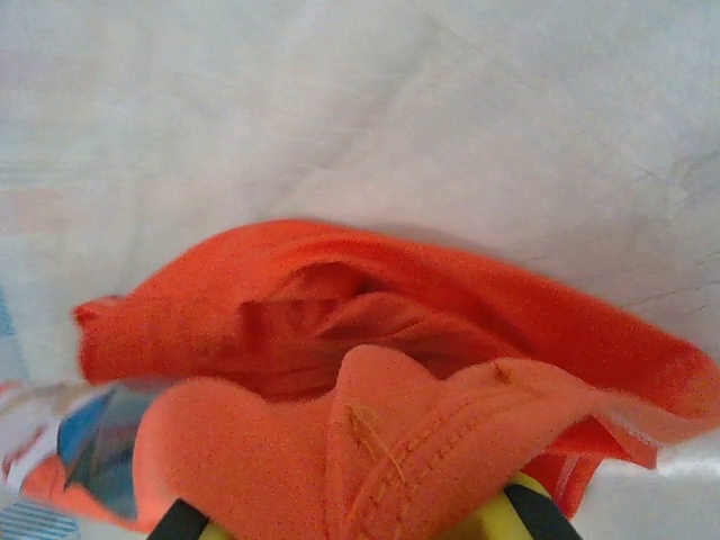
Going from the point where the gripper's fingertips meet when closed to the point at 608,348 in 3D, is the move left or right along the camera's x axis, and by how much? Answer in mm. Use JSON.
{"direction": "right", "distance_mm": 93}

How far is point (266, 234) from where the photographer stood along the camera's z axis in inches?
10.43

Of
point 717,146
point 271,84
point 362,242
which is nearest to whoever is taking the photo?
point 717,146

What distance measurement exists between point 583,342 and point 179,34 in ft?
1.015

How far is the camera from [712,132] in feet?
0.468

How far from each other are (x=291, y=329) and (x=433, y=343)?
8.1 centimetres

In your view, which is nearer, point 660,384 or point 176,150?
point 660,384

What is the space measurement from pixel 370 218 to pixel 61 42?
1.241 feet

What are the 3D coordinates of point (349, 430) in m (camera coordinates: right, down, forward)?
(-0.001, 0.029, 0.082)

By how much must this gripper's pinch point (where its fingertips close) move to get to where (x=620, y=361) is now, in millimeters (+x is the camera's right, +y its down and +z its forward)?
(97, -2, 69)

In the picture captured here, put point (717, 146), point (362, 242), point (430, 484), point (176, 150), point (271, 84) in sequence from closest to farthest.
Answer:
point (430, 484) < point (717, 146) < point (362, 242) < point (271, 84) < point (176, 150)

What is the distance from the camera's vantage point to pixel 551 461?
18.2 cm

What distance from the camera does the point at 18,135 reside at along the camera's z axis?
1.701ft

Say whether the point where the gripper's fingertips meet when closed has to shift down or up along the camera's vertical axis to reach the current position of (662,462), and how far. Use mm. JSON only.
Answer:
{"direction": "down", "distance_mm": 39}

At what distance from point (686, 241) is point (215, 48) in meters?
0.274

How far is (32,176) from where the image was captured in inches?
20.31

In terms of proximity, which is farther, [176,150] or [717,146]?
[176,150]

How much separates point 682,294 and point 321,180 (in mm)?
174

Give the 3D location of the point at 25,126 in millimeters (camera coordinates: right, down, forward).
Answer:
(-375, -165, 498)

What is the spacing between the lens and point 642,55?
0.149 m

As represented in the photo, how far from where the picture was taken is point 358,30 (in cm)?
21.5

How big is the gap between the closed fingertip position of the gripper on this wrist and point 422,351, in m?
0.113

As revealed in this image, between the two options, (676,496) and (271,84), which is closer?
(676,496)

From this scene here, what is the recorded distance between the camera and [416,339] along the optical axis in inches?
7.96

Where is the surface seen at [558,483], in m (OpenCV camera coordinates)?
(0.086, 0.089, 0.184)

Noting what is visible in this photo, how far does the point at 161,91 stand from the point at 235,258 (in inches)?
6.06

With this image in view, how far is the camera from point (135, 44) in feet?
1.094
